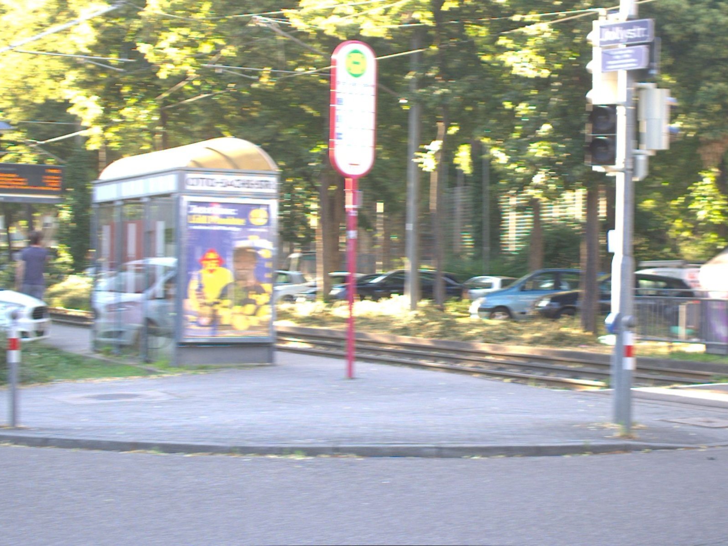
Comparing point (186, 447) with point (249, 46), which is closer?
point (186, 447)

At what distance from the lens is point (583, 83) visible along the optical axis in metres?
30.1

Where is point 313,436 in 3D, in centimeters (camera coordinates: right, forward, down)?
(-41, 1272, 132)

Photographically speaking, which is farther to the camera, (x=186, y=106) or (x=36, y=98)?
(x=36, y=98)

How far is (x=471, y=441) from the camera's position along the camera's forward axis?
12414mm

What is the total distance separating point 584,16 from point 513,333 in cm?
633

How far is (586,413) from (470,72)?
21305 millimetres

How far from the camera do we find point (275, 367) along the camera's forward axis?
20169 millimetres

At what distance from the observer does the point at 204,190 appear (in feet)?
65.8

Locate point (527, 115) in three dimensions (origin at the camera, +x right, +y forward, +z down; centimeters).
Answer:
(371, 3530, -354)

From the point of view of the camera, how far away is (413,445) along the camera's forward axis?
39.5ft

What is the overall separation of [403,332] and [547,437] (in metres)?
20.1

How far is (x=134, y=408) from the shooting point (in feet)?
50.9

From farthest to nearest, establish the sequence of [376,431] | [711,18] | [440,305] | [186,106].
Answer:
[186,106]
[440,305]
[711,18]
[376,431]

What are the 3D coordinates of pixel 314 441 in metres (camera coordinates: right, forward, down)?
(-0.39, 12.26, 1.32)

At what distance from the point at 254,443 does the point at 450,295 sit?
23101 millimetres

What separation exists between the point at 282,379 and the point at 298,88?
23.3 m

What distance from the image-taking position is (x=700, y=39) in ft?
90.0

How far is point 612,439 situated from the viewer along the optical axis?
1270 cm

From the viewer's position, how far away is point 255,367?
20189mm

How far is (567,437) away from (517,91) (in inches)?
911

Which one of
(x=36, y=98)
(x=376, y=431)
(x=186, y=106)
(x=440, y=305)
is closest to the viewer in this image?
(x=376, y=431)

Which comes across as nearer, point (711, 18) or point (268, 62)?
point (711, 18)
